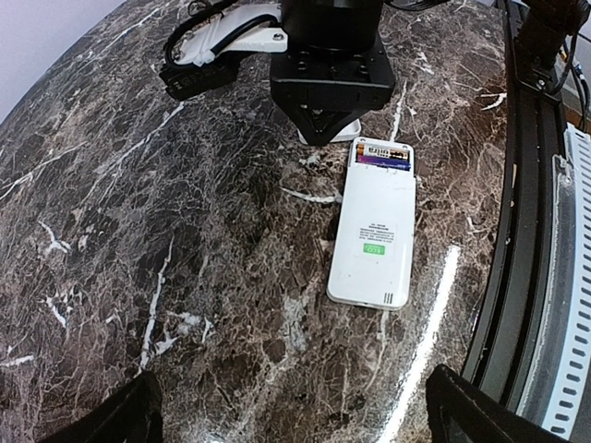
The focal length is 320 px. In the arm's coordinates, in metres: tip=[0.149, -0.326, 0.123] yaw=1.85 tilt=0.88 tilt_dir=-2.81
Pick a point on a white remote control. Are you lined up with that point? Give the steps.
White remote control: at (372, 260)
Where the gripper would land if lowered vertically: (305, 378)
Offset right in the image ≈ 0.047 m
Offset up in the image ≈ 0.075 m
Image right, in the arm's axes = (cos(yaw), sin(yaw)) = (cos(1.85), sin(1.85)) = (-0.276, 0.961)
Image up, in the arm's axes = (-sin(yaw), cos(yaw)) = (-0.961, -0.276)
Move = offset right * image right + offset up * image up = 0.047 * (-0.276, 0.961) + 0.075 * (-0.961, -0.276) = (-0.085, 0.024) m
New position = tip + move = (0.149, -0.326) + (-0.085, 0.024) = (0.064, -0.302) m
Length of the move = sqrt((-0.085)^2 + 0.024^2) = 0.088 m
Lined up (within 0.02 m)? 0.088 >= 0.02, so no
